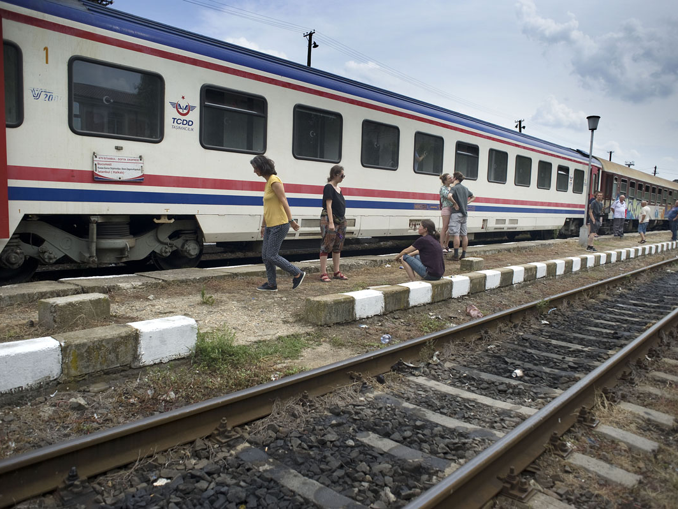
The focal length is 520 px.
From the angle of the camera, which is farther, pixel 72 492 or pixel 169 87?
pixel 169 87

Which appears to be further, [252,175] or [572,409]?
[252,175]

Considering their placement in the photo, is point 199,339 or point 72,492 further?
point 199,339

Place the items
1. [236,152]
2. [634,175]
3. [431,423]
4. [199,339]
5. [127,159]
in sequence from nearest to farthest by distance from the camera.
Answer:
[431,423]
[199,339]
[127,159]
[236,152]
[634,175]

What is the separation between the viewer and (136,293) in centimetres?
566

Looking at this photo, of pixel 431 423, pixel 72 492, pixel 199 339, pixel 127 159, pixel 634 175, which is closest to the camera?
pixel 72 492

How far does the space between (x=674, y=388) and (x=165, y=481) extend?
3838mm

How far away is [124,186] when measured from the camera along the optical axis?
637 cm

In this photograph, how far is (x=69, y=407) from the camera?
3043 millimetres

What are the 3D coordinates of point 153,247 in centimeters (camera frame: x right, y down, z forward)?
(-254, -10, 706)

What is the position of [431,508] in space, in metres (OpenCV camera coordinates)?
(0.38, 1.05, 2.14)

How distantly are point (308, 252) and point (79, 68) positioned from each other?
609 cm

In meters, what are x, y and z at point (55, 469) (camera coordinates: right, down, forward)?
(-1.30, 0.99, 2.35)

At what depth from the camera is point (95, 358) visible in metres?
3.40

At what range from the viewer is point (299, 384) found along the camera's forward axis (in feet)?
11.3

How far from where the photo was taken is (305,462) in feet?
8.73

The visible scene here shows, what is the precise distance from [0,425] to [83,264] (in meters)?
4.81

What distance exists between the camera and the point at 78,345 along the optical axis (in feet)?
10.9

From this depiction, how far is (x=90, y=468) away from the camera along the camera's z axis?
245 cm

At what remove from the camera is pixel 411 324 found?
18.2 ft

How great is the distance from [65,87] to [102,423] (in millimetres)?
4430

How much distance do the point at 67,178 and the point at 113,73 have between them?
1.40m

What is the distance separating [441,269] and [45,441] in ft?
16.6
